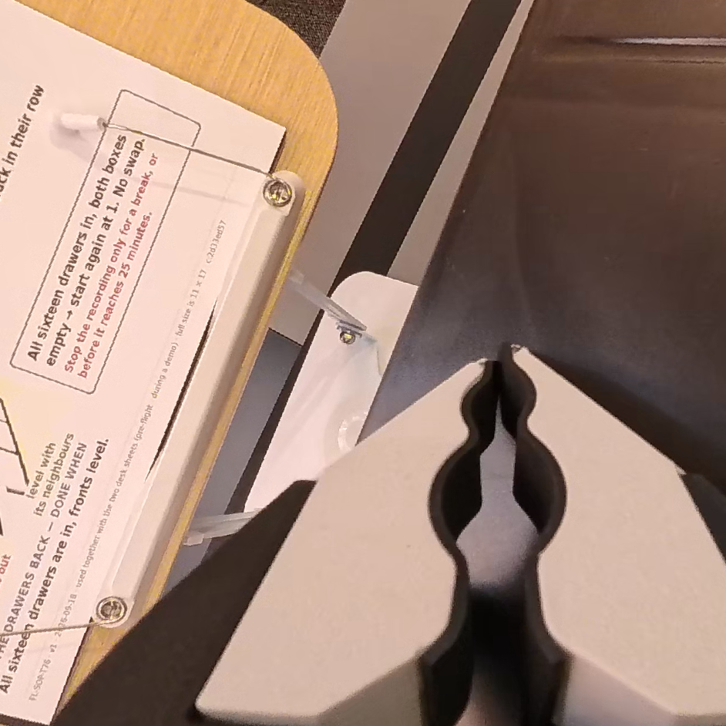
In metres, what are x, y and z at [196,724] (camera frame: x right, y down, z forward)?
(-0.016, 0.037, 0.064)

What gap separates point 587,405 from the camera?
107 mm

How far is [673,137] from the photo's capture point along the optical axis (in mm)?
137

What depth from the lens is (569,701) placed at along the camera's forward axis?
63mm

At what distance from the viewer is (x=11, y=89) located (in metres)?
0.30

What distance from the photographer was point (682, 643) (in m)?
0.06

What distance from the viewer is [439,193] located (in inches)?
18.49

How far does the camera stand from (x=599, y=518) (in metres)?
0.08

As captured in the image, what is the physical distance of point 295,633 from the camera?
7.2 cm

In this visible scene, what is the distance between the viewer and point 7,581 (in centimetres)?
29.6
